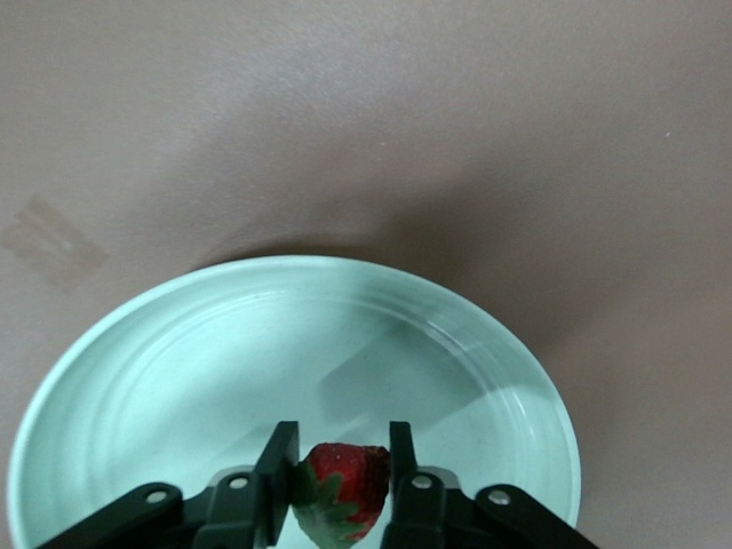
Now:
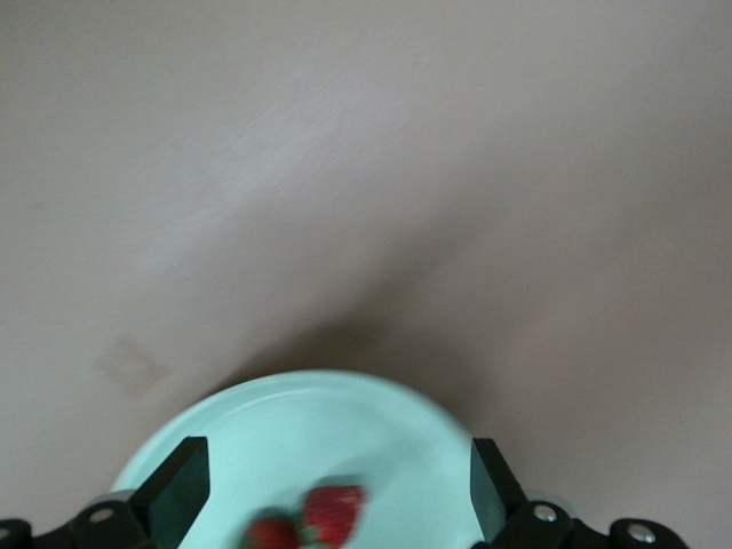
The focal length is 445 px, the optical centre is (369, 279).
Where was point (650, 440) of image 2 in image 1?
out of view
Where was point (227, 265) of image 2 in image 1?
[184, 86]
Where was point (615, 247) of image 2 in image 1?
out of view
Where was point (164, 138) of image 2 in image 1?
out of view
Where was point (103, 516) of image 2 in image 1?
on the gripper
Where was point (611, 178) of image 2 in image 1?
out of view
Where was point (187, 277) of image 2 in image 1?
[122, 104]
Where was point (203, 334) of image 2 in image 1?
[153, 198]
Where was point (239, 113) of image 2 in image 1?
out of view
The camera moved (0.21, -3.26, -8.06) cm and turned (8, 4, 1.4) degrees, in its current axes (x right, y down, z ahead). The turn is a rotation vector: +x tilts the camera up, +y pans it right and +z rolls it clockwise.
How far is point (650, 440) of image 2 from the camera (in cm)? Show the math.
Same point in image 1: out of view, so can't triangulate
Depth by eye: about 27.3 cm
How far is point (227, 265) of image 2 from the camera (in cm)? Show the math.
Same point in image 1: (184, 86)
Lens distortion: small
Corrected for the turn = (184, 86) rotated by (-8, -4, -1.4) degrees = (153, 156)
Disparity in y = 156 - 265 = -109 px
Pixels from centre = 156 - 279 = -123 px
Depth = (focal length * move down - pixels from centre * move ahead) / disparity = (445 * (-3.26) - (-123) * (-8.06)) / (-109) = (-1450.7 - 991.38) / (-109) = -2442.08 / (-109) = 22.4 cm
